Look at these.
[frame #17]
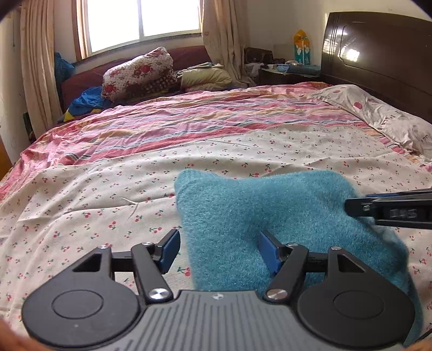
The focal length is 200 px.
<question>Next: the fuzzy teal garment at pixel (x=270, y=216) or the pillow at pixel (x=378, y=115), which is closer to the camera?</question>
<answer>The fuzzy teal garment.</answer>
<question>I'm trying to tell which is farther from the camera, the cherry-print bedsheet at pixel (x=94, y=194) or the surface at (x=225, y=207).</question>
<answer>The cherry-print bedsheet at pixel (x=94, y=194).</answer>
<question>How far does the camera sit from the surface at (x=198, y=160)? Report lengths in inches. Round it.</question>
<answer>16 inches.</answer>
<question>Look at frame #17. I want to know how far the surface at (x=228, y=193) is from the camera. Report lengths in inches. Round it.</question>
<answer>8 inches.</answer>
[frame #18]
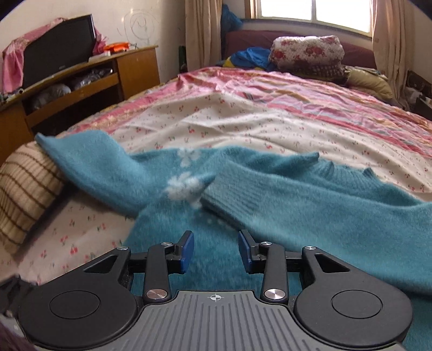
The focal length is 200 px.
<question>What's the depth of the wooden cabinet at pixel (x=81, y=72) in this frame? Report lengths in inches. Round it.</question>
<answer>34 inches.</answer>
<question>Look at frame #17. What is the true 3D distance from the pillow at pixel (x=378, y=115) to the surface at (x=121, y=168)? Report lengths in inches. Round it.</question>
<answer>36 inches.</answer>
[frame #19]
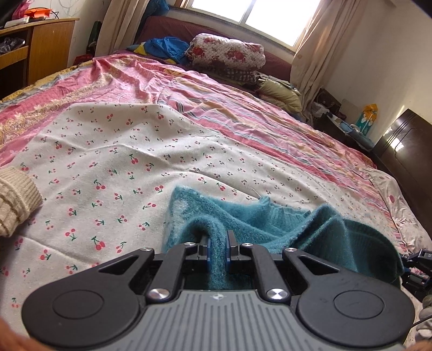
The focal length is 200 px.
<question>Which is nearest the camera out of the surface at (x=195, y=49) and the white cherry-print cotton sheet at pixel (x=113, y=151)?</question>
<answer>The white cherry-print cotton sheet at pixel (x=113, y=151).</answer>
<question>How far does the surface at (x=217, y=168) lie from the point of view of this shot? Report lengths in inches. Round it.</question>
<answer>15 inches.</answer>
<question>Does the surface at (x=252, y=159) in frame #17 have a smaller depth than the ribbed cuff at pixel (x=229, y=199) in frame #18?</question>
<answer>No.</answer>
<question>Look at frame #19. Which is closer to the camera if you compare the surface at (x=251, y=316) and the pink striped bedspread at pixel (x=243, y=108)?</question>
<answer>The surface at (x=251, y=316).</answer>
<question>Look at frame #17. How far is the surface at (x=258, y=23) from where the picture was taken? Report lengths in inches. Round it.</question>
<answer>63 inches.</answer>
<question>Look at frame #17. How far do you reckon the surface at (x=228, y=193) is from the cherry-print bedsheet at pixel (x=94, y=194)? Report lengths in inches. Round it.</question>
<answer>11 inches.</answer>
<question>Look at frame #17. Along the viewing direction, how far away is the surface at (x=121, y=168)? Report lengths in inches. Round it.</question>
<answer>16 inches.</answer>
